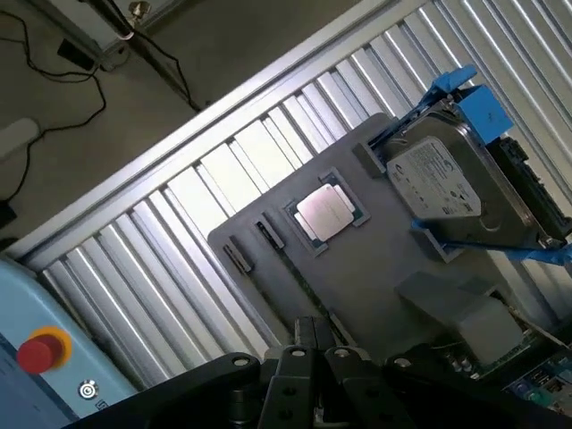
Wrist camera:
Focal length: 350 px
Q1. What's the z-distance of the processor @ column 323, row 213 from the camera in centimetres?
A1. The processor @ column 323, row 213 sits about 31.7cm away.

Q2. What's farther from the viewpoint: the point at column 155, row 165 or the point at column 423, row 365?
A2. I think the point at column 155, row 165.

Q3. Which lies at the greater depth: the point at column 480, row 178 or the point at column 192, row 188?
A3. The more distant is the point at column 192, row 188.

